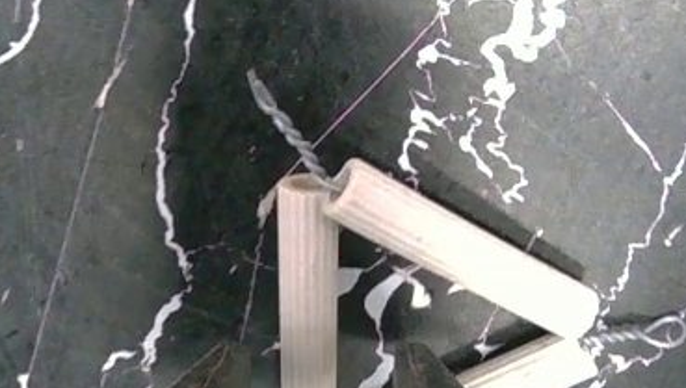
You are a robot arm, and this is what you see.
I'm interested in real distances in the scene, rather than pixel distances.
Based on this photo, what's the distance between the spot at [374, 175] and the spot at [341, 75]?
around 18 mm

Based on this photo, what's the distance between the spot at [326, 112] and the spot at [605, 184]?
around 52 mm

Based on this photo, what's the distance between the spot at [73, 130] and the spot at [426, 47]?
around 62 mm

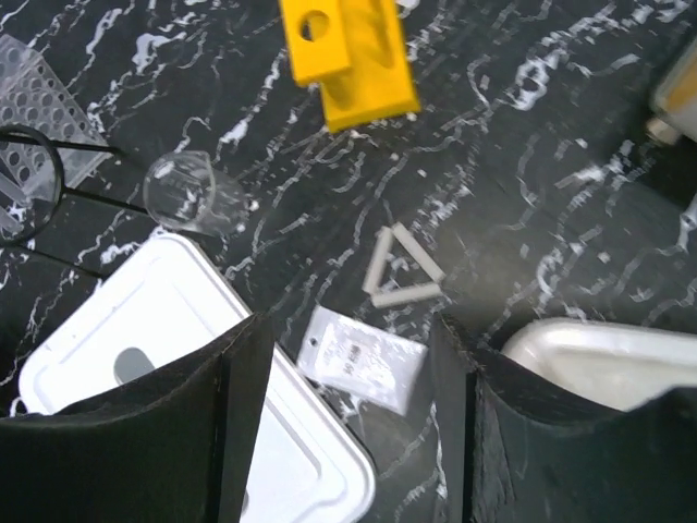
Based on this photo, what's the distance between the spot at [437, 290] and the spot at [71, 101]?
around 387 mm

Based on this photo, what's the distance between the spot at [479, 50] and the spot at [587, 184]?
around 140 mm

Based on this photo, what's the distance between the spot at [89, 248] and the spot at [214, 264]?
around 127 mm

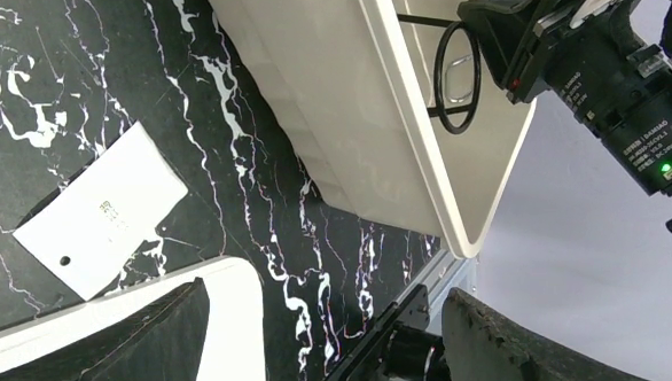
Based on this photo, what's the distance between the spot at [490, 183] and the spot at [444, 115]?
around 97 mm

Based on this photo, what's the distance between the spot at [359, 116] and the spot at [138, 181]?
around 145 mm

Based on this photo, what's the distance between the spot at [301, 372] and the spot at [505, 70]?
around 319 mm

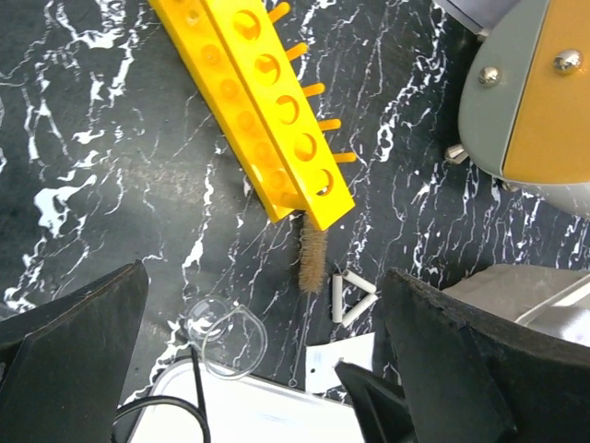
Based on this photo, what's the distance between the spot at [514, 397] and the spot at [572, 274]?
around 496 mm

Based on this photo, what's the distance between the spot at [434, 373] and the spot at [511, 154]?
around 384 mm

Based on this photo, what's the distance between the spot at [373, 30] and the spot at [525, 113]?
around 180 mm

